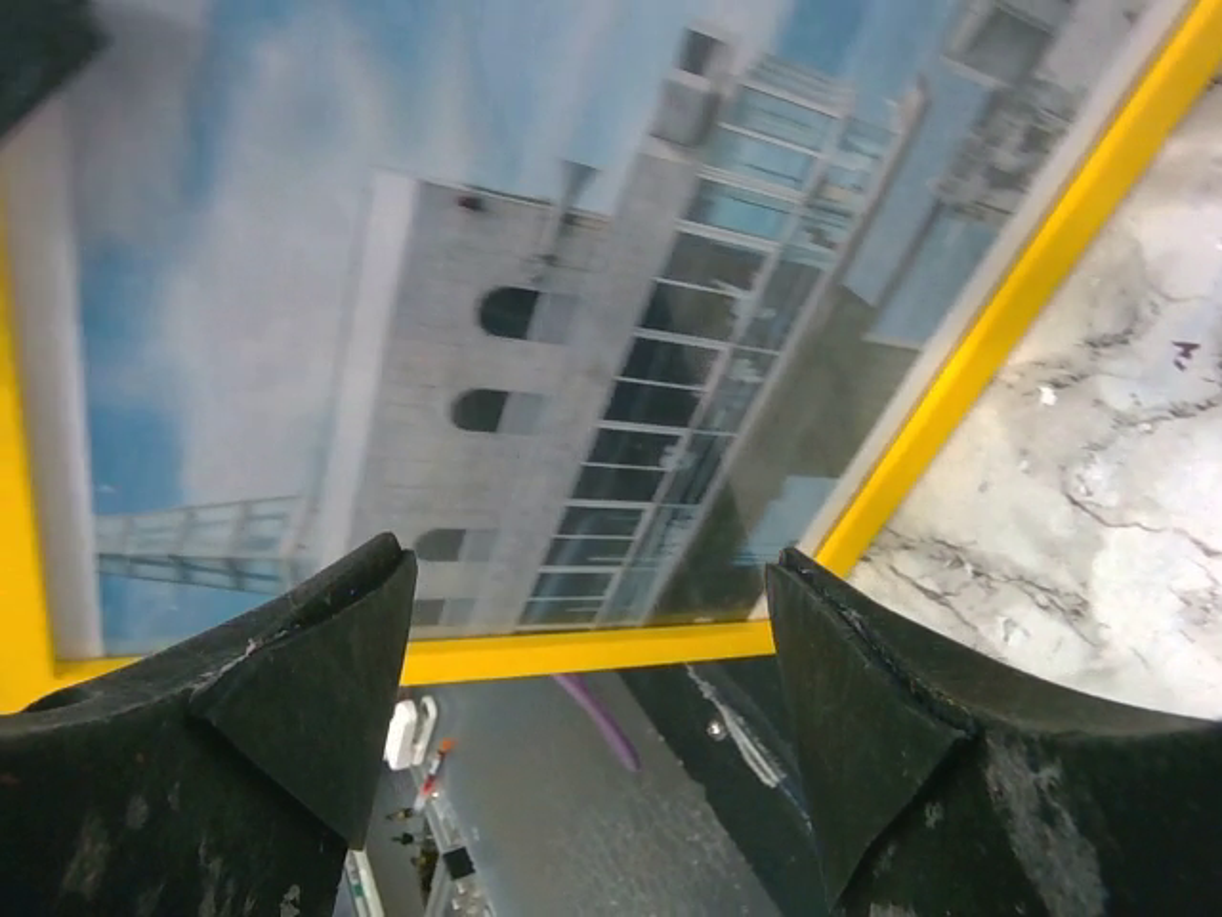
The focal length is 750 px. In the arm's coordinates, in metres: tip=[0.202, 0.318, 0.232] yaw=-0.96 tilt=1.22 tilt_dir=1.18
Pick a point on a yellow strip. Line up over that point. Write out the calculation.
Yellow strip: pixel (1190, 58)
Going straight down, the gripper lands at: (1105, 523)
Error right in the image ≈ 0.038 m
Error up in the image ≈ 0.147 m
Image right, in the arm's axes = (cos(yaw), sin(yaw)) = (cos(-0.96), sin(-0.96)) = (0.574, -0.819)
Image up, in the arm's axes = (-sin(yaw), cos(yaw)) = (0.819, 0.574)
Move = error right × image right + error up × image up = 0.038 × (0.574, -0.819) + 0.147 × (0.819, 0.574) = (0.142, 0.053) m
Goal = tip + move = (0.202, 0.318) + (0.142, 0.053) = (0.344, 0.371) m
Length of the move = √(0.142² + 0.053²) = 0.152 m
Lined up already (within 0.02 m)? 0.152 ≥ 0.02, so no
